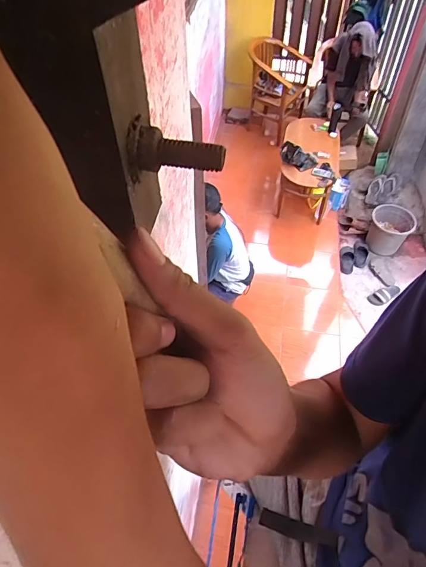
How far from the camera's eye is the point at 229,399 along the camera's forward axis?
0.587ft

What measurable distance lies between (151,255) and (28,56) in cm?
8.1

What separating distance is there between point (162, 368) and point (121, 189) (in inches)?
3.19

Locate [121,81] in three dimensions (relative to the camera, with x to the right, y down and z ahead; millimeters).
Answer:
(-36, -80, 159)

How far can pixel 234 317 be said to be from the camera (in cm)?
17.7

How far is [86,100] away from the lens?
148 millimetres

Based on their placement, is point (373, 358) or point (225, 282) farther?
point (225, 282)

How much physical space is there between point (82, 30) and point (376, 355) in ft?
1.102

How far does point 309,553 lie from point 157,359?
1.717 ft

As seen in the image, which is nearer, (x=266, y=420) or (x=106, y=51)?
(x=106, y=51)

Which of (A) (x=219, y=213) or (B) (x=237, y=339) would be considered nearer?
(B) (x=237, y=339)

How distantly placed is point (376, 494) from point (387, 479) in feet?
0.151

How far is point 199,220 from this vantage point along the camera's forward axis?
111.2cm

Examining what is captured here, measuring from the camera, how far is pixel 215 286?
8.900 feet

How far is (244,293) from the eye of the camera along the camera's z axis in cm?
297.6

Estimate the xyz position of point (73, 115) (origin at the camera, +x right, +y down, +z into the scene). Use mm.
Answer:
(-53, -64, 152)

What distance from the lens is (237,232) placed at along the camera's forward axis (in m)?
2.716

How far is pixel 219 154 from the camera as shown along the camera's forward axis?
0.593ft

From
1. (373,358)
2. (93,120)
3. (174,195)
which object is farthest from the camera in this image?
(174,195)

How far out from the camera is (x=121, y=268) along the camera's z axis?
0.511ft

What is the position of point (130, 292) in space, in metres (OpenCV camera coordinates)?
(-0.033, 0.003, 0.159)

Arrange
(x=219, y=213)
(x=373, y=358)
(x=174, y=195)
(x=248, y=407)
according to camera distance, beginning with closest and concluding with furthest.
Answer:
(x=248, y=407) → (x=373, y=358) → (x=174, y=195) → (x=219, y=213)

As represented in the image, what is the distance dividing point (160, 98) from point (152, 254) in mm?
455
